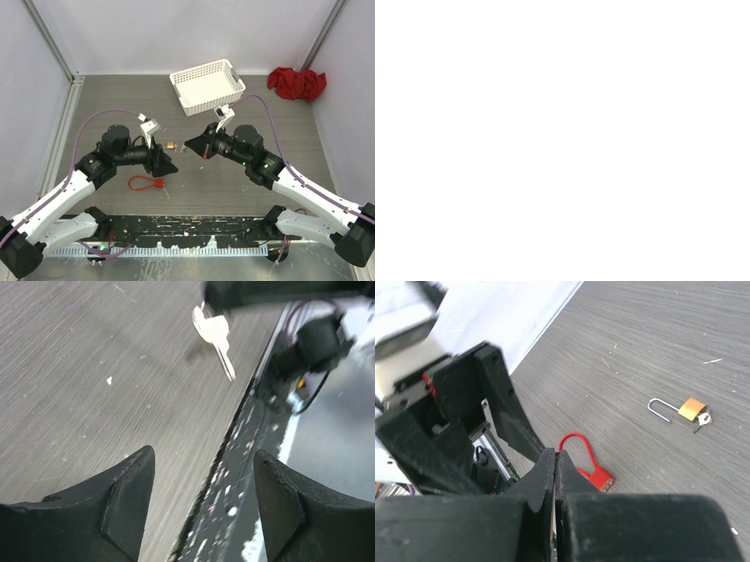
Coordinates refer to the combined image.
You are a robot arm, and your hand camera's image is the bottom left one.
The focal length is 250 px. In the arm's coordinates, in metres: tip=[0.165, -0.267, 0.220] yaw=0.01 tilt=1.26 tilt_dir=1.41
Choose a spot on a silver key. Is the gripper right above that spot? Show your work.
Silver key: pixel (216, 335)
Going straight down, the gripper lands at: (126, 485)
Error right in the image ≈ -0.021 m, after correcting for the viewing angle (in raw pixels, the point is right of the landing spot)
Error up in the image ≈ 0.040 m
Image right, in the arm's axes = (cos(yaw), sin(yaw)) = (cos(0.01), sin(0.01)) = (1.000, 0.010)
Image up, in the arm's axes = (-sin(yaw), cos(yaw)) = (-0.010, 1.000)
Move = error right * image right + error up * image up = -0.021 * (1.000, 0.010) + 0.040 * (-0.010, 1.000) = (-0.021, 0.040) m
Goal = tip + move = (0.165, -0.267) + (-0.021, 0.040) = (0.144, -0.227) m
Distance to move = sqrt((-0.021)^2 + 0.040^2) = 0.045 m
Lined up (within 0.02 m)? 0.045 >= 0.02, so no
